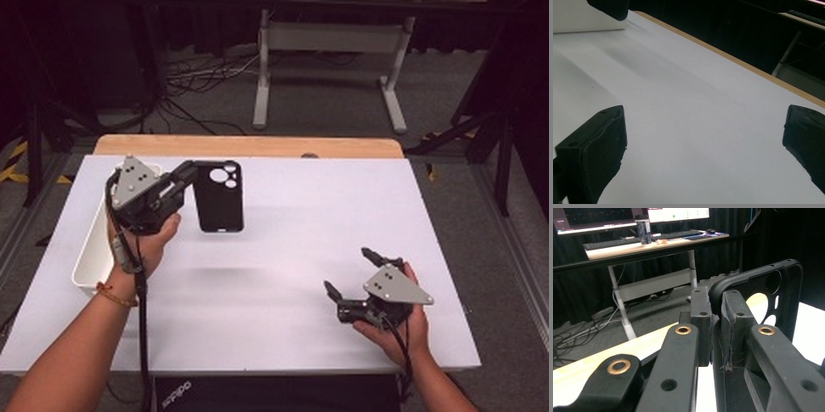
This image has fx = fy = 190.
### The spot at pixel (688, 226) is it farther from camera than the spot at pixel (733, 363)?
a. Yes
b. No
a

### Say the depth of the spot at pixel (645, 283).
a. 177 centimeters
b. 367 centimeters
a

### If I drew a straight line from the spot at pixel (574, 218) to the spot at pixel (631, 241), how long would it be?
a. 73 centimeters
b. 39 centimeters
b

